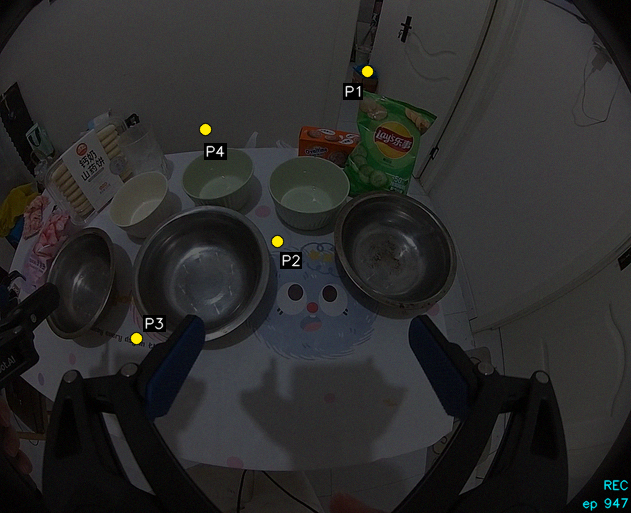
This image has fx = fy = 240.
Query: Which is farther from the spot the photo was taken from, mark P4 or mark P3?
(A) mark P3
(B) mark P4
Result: B
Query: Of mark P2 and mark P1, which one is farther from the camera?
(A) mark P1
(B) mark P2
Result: A
